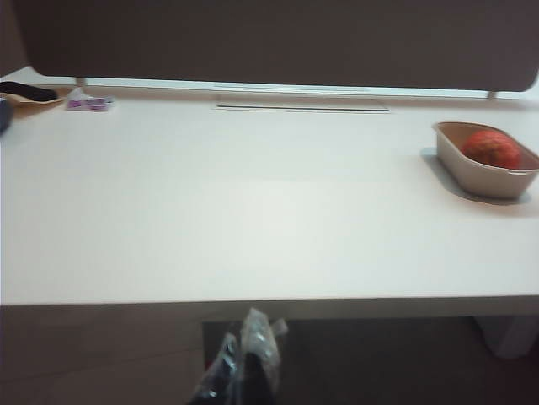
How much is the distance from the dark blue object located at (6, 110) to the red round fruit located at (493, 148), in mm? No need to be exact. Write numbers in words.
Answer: seven hundred fifteen millimetres
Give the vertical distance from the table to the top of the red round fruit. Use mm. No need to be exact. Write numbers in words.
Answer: seventy-two millimetres
